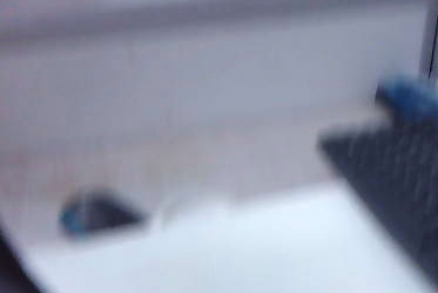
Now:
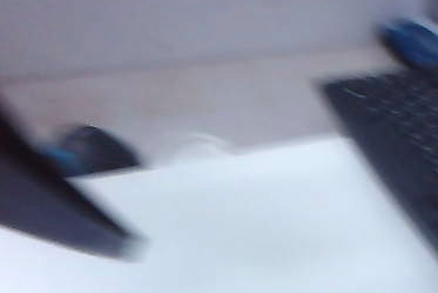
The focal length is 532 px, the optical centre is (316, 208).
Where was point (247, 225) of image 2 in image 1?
[249, 274]
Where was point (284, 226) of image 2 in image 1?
[285, 273]
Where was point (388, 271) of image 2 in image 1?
out of view
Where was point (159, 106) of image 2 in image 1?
[166, 169]
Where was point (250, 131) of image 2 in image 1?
[253, 188]
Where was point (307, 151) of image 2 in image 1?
[305, 202]
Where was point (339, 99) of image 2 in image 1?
[335, 153]
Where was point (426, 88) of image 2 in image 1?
[417, 139]
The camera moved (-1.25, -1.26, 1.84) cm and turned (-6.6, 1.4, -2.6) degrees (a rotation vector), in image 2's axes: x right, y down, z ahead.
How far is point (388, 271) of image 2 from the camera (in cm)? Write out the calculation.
In image 1: out of view, so can't triangulate
Depth by eye ≈ 38.0 cm
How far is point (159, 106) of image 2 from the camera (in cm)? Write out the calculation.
In image 1: (166, 169)
Lens distortion: small
With the camera's turn undone = (166, 169) rotated by (6.6, -1.4, 2.6) degrees = (153, 99)
Parallax in y = 99 - 106 = -7 px, too small to triangulate
Depth by eye ≈ 59.1 cm
